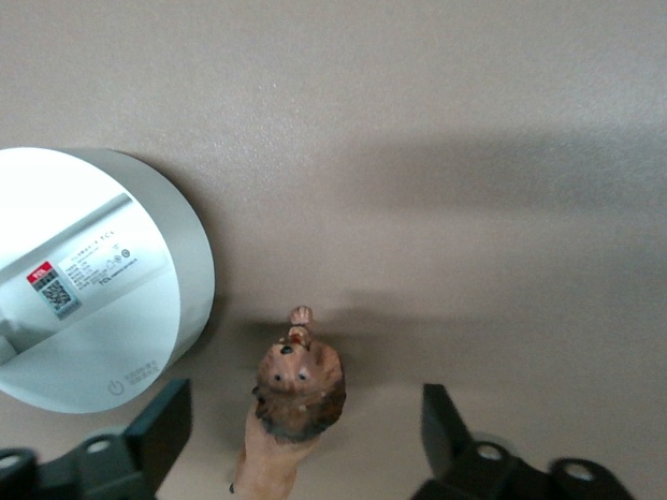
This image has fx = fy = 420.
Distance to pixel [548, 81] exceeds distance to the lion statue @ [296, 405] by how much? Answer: around 3.3 cm
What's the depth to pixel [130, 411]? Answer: around 22.6 cm
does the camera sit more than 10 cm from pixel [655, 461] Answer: yep
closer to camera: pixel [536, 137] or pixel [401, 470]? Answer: pixel [536, 137]
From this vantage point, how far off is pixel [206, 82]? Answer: around 18.1 cm
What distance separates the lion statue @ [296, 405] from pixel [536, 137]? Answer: around 14.0 cm
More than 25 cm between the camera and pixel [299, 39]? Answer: nope
